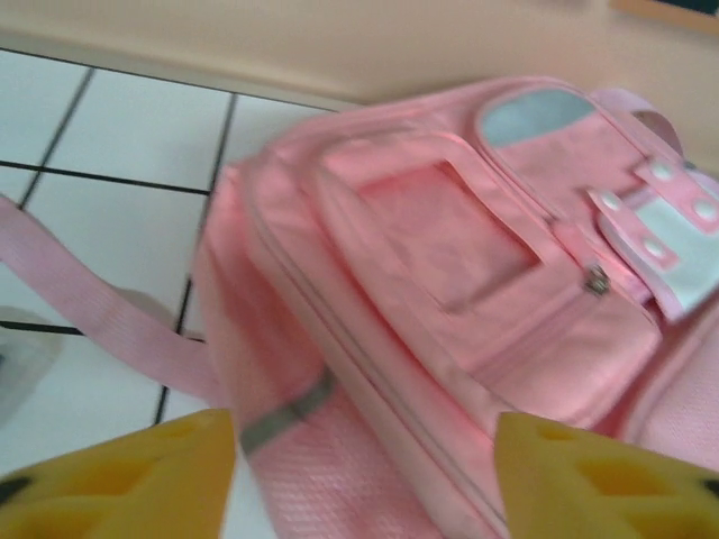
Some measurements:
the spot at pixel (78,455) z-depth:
0.070 metres
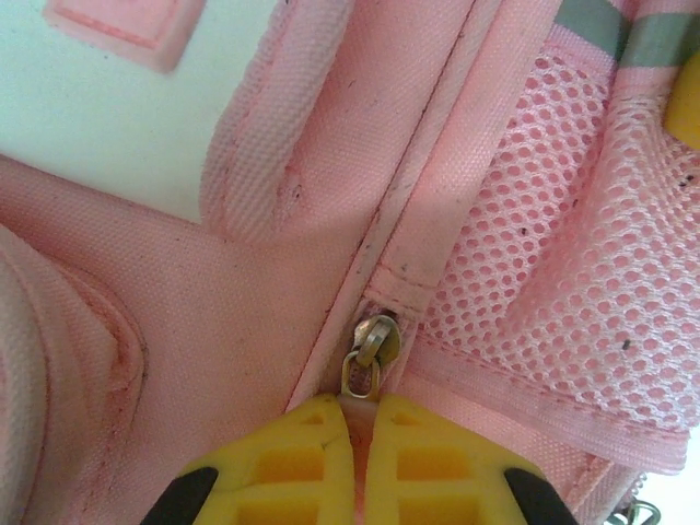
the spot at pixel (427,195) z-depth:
0.084 metres
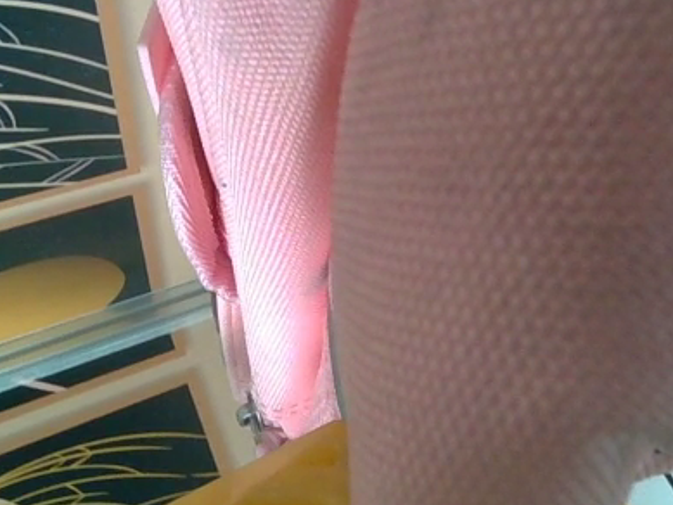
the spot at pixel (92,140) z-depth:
0.553 metres
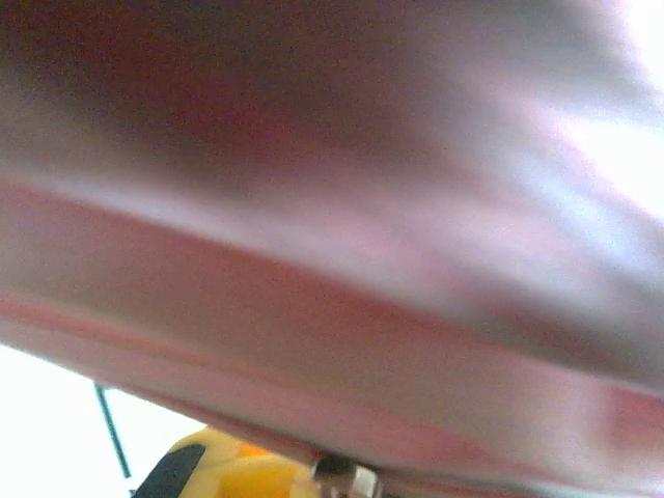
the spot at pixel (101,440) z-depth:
0.122 metres
